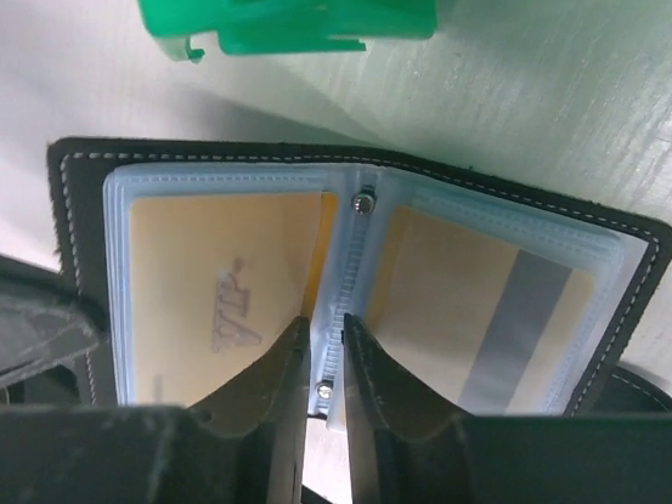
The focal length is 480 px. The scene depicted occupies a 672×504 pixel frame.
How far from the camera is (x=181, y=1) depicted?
61 millimetres

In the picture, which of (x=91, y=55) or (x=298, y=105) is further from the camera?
(x=91, y=55)

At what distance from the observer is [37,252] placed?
0.707 feet

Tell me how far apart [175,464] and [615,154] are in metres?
0.120

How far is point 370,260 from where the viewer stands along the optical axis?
0.471 ft

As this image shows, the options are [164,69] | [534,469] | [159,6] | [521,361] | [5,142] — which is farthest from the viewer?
[5,142]

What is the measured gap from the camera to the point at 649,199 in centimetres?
11.5

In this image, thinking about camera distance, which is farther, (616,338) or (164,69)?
(164,69)

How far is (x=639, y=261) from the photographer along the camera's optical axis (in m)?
0.118

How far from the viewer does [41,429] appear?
0.100 feet

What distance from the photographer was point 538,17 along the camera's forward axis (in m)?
0.112

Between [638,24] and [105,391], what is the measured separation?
0.516ft

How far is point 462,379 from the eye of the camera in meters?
0.140

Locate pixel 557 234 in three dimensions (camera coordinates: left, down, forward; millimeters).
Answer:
(-55, -4, 119)

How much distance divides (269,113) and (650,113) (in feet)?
0.336

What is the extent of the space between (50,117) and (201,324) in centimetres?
12.0

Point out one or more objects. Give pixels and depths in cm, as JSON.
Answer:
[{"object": "card holder", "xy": [77, 214], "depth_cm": 10.1}]

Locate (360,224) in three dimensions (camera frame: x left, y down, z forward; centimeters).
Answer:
(-0.7, -0.8, 14.0)
